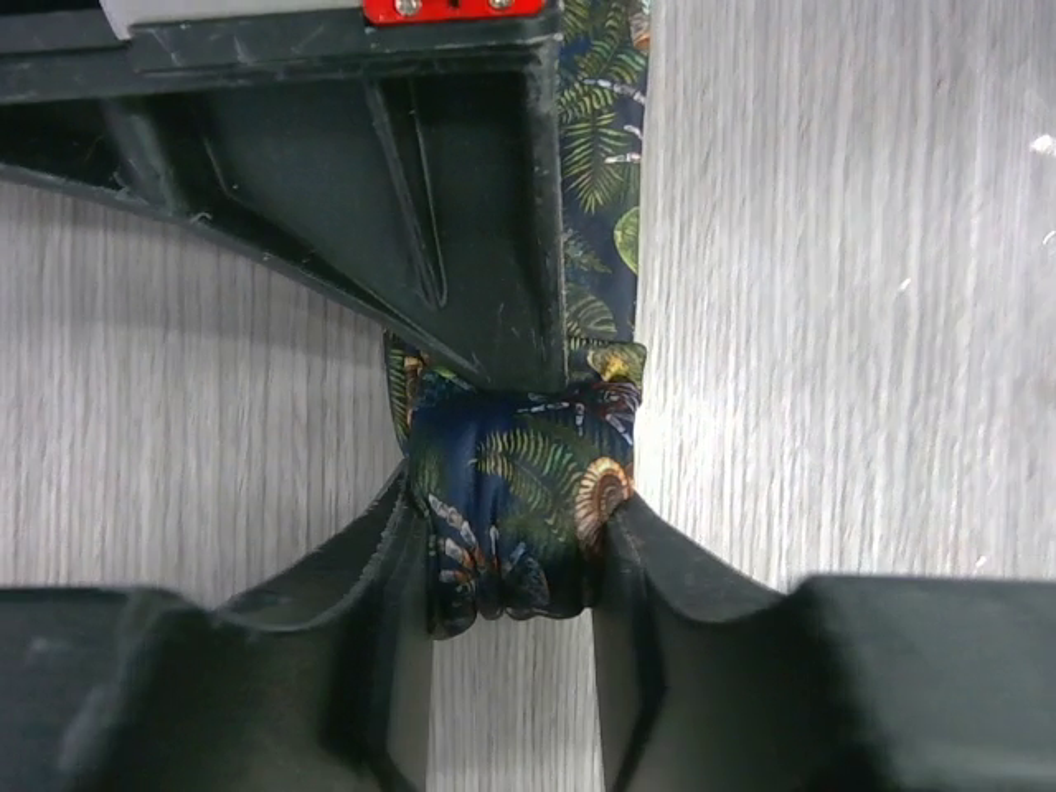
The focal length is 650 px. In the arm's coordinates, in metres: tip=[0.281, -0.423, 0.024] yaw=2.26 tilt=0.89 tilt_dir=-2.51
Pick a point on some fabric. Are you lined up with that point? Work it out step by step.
Fabric: pixel (518, 477)
Going straight down, the gripper lands at: (514, 478)
Error right in the image ~ -0.001 m
Error up in the image ~ 0.003 m
Image right, in the arm's axes = (cos(yaw), sin(yaw)) = (cos(2.26), sin(2.26)) = (-0.636, 0.772)
Image up, in the arm's axes = (-sin(yaw), cos(yaw)) = (-0.772, -0.636)
Move = error right * image right + error up * image up = -0.001 * (-0.636, 0.772) + 0.003 * (-0.772, -0.636) = (-0.002, -0.003) m
Target = tip + move = (0.281, -0.423) + (-0.002, -0.003) = (0.279, -0.426) m
Distance to move = sqrt((-0.002)**2 + (-0.003)**2) = 0.004 m
Lined up (within 0.02 m)? 0.004 < 0.02, so yes
